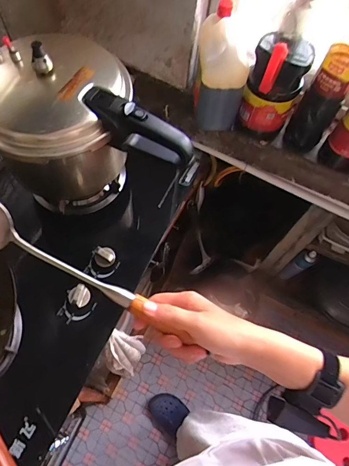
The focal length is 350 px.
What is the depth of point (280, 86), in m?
0.635
